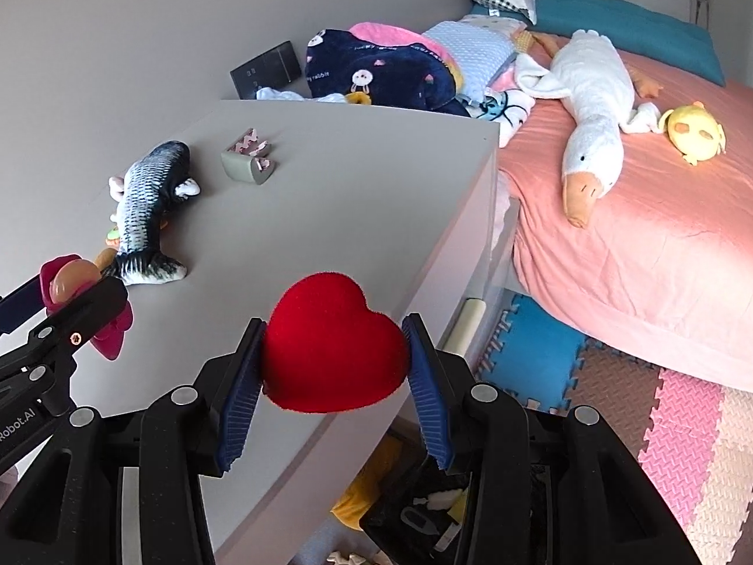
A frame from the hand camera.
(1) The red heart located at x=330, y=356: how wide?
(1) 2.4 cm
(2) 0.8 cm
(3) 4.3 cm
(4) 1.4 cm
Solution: 3
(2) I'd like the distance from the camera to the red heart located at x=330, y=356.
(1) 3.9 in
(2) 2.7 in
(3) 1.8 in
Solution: 1
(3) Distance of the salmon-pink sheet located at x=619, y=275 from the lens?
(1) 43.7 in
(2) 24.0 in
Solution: 2
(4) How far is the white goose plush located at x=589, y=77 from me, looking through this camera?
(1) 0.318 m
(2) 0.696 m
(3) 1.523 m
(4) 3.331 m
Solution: 2
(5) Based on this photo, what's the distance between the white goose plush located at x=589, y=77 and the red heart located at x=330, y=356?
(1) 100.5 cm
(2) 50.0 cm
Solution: 1
